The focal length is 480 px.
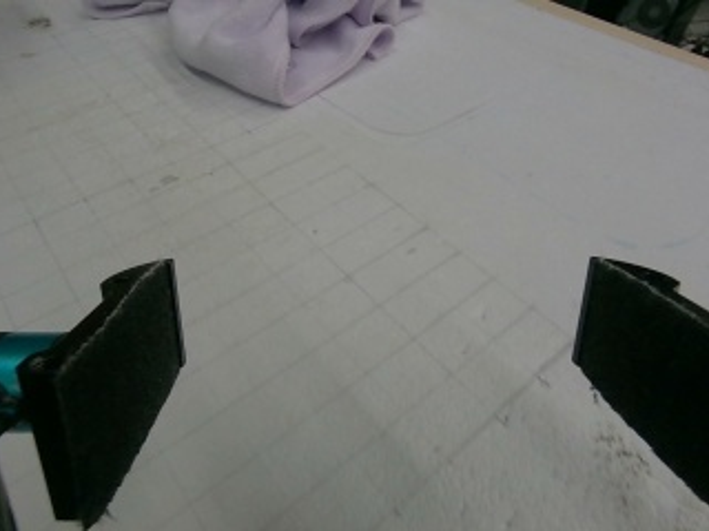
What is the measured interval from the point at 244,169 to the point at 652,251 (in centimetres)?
19.6

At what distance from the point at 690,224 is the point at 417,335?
0.152m

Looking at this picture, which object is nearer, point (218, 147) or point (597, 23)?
point (218, 147)

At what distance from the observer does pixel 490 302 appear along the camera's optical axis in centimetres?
19.8

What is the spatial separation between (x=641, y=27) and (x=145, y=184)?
5.423 feet

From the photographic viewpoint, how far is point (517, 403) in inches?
6.67

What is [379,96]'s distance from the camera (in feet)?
0.973

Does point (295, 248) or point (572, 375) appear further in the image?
point (295, 248)

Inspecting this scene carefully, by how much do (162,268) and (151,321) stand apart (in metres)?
0.012

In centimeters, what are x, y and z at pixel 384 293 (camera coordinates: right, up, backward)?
(1.2, -1.1, -19.8)

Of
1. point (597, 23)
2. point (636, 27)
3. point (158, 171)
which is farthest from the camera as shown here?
point (636, 27)

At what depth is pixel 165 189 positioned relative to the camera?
232 mm

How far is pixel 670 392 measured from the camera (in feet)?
0.257

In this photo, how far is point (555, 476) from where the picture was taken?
154mm

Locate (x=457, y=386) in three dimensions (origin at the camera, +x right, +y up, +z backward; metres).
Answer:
(0.036, -0.043, -0.172)

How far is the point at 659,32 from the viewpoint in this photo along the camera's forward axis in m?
1.412

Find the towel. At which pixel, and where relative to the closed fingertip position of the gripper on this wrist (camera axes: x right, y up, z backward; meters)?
[286,38], offset (-0.044, 0.145, -0.177)

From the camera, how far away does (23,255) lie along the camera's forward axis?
200mm
